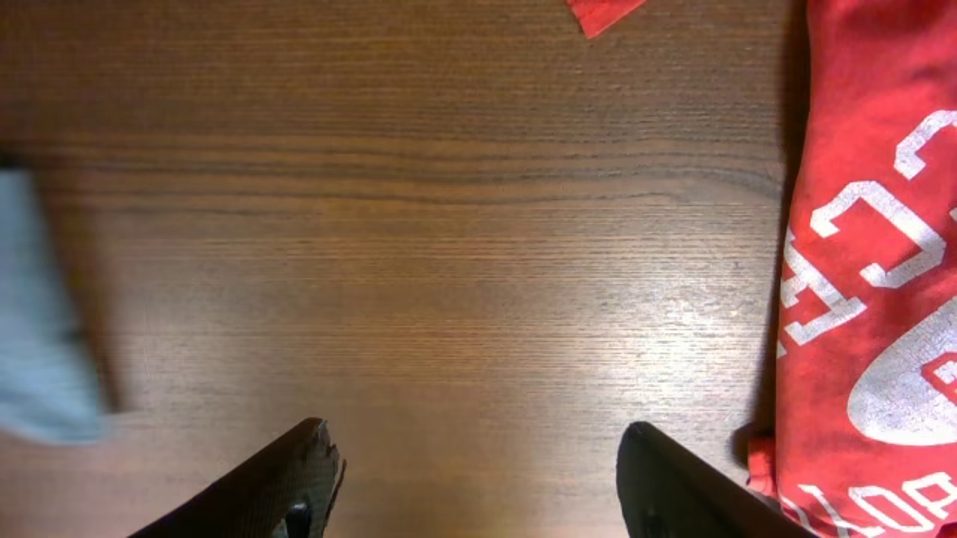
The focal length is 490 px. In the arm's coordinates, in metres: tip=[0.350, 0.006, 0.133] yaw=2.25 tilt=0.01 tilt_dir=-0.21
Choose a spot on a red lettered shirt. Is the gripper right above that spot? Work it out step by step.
Red lettered shirt: pixel (865, 443)
Where the gripper would land: (477, 215)
Error right in the image ≈ 0.184 m
Error up in the image ≈ -0.098 m
Image right, in the arm's axes = (cos(yaw), sin(yaw)) = (cos(2.25), sin(2.25)) = (-0.628, 0.778)
Image up, in the arm's axes = (-sin(yaw), cos(yaw)) = (-0.778, -0.628)
Move = error right × image right + error up × image up = 0.184 × (-0.628, 0.778) + (-0.098) × (-0.778, -0.628) = (-0.039, 0.205) m
New position = tip + move = (0.350, 0.006) + (-0.039, 0.205) = (0.311, 0.211) m
Length of the move = √((-0.039)² + 0.205²) = 0.209 m
Lined up (within 0.02 m)? 0.209 ≥ 0.02, so no
